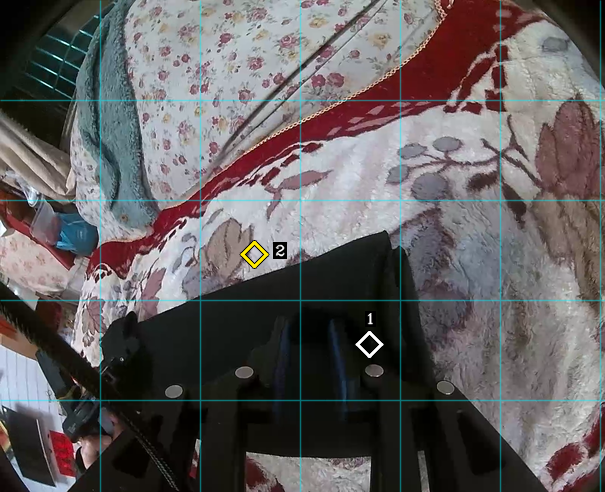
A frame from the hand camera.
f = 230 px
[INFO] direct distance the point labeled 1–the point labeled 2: 12.8 centimetres.
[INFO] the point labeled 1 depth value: 9.9 centimetres.
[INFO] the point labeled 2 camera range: 19.4 centimetres.
